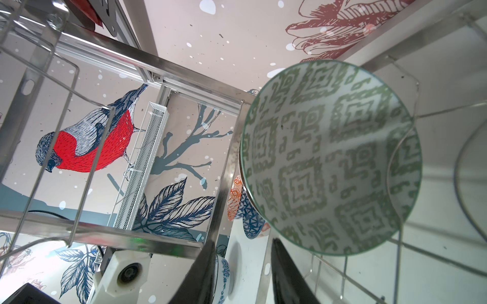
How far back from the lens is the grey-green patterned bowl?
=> Estimated at 15.1 cm.
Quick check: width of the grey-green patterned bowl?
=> Approximately 11.7 cm.
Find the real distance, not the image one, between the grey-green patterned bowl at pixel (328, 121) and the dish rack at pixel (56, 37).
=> Around 24.9 cm.
